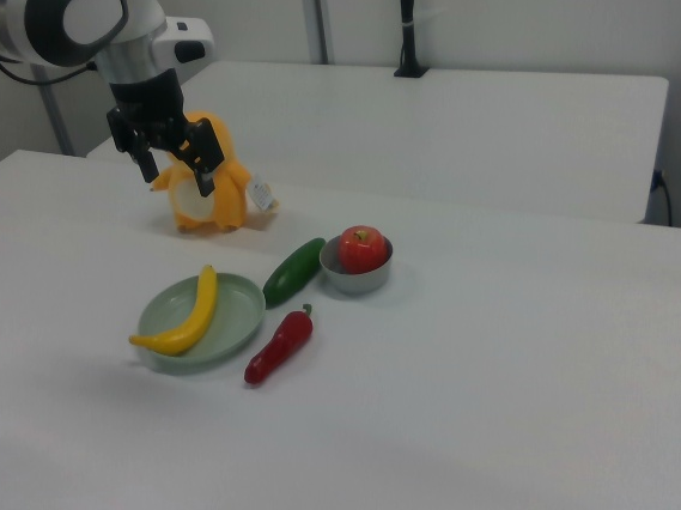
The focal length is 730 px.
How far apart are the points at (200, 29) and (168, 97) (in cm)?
8.3
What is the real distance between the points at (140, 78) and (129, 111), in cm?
5.1
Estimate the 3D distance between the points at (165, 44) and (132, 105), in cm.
8.2
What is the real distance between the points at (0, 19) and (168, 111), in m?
0.208
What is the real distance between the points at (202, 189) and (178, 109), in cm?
10.4
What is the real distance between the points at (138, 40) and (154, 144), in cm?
15.2
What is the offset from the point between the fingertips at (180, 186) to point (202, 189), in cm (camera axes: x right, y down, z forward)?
3.4, 0.6, -3.9
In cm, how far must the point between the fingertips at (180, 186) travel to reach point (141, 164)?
5.5
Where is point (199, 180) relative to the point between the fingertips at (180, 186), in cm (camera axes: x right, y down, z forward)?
3.1, -0.5, -4.7
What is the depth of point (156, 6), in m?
0.766
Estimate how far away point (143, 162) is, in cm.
91.6
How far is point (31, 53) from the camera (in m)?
0.671
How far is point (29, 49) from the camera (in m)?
0.667
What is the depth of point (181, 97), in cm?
83.7
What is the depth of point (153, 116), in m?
0.814
